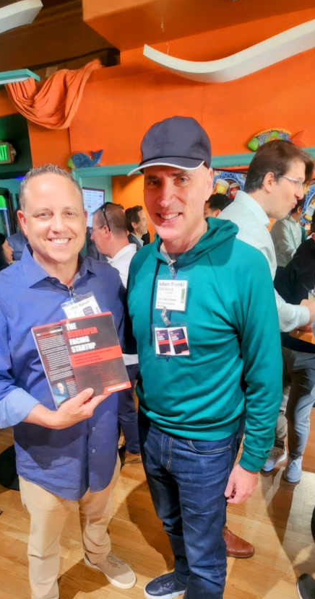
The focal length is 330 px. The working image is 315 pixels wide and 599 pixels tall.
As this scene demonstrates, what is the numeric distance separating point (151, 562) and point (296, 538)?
2.96ft

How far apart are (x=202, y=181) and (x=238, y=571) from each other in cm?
200

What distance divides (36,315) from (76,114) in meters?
3.47

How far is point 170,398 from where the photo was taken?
1.15 m

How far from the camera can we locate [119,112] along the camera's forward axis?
3623 mm

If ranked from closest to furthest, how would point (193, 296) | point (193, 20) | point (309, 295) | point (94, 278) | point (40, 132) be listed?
point (193, 296)
point (94, 278)
point (309, 295)
point (193, 20)
point (40, 132)

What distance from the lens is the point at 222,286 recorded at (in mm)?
1040

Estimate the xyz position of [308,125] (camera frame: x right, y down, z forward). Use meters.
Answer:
(1.27, -1.46, 3.00)

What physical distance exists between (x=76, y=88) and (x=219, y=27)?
1.49m

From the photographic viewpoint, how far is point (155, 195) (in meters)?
1.09

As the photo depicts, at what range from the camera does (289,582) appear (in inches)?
66.5

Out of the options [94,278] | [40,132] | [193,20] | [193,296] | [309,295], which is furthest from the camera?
[40,132]

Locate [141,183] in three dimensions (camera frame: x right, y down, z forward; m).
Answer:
(-0.23, -1.65, 4.90)

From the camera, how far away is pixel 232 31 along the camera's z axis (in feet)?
10.3

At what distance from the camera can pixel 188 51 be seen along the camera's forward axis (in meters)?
3.29

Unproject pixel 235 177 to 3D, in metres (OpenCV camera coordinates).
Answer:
(0.75, -1.17, 3.35)

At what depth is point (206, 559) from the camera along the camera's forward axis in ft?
3.76

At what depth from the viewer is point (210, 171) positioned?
1.13 m

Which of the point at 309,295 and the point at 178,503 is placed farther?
the point at 309,295

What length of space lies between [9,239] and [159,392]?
202 centimetres

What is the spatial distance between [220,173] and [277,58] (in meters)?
0.93

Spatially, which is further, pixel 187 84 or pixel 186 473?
pixel 187 84

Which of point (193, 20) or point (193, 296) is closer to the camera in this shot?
point (193, 296)
